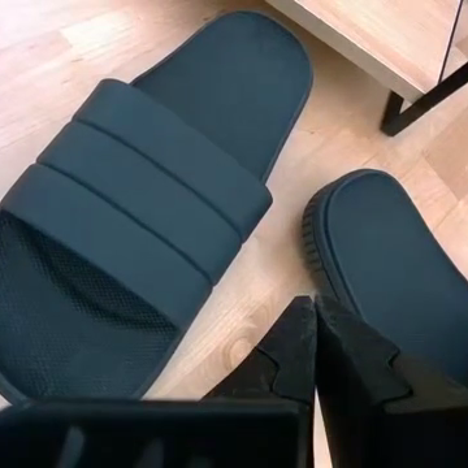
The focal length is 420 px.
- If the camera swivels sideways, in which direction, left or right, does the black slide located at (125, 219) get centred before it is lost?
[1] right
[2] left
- 2
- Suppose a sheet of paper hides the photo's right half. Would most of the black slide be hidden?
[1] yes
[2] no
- 2
